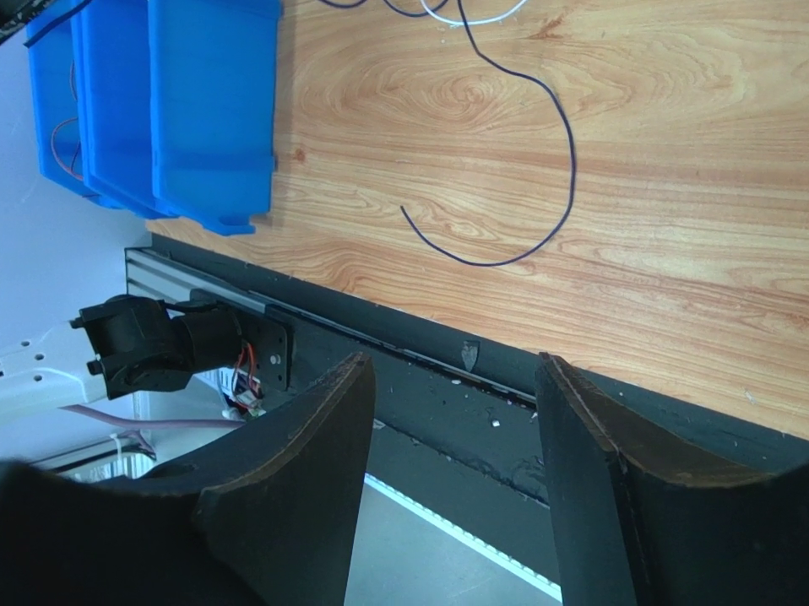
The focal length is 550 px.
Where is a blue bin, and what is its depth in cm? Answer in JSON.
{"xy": [212, 33], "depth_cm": 44.6}
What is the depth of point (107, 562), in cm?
4.3
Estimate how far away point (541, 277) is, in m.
0.357
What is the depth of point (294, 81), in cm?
48.9
